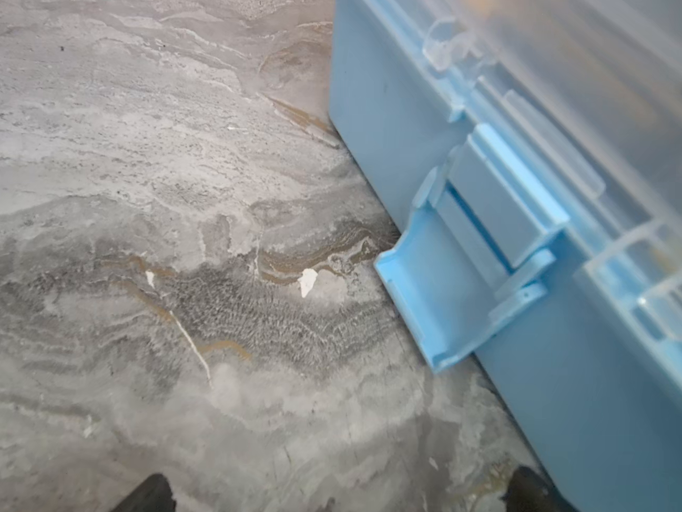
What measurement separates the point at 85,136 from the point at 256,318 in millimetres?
126

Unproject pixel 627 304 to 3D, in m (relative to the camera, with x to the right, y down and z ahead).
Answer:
(0.057, 0.009, 0.070)

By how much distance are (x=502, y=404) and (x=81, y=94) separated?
0.801ft

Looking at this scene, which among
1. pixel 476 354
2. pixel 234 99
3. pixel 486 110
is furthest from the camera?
pixel 234 99

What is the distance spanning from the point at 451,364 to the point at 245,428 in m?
0.075

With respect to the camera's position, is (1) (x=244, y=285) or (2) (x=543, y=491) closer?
(2) (x=543, y=491)

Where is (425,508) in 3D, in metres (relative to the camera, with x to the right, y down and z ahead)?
(0.027, 0.077, 0.109)

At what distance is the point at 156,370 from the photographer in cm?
12.3

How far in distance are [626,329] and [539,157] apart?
0.041m

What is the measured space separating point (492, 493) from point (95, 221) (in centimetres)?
18.4

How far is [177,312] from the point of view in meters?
0.135

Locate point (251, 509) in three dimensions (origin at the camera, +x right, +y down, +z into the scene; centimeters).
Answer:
(-2.8, 7.4, 10.3)

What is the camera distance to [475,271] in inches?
4.25

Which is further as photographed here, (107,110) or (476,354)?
(107,110)

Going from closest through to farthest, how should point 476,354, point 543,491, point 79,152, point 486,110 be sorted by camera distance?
point 543,491 < point 486,110 < point 476,354 < point 79,152

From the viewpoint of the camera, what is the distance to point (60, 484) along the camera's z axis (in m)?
0.101

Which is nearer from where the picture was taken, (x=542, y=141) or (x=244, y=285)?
(x=542, y=141)

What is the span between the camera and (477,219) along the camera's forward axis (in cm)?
9.8

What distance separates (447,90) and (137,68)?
18.6cm

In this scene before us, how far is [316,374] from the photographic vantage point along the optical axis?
0.128 metres

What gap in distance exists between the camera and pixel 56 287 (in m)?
0.135

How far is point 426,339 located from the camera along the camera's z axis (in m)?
0.127

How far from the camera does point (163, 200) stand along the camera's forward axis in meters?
0.163
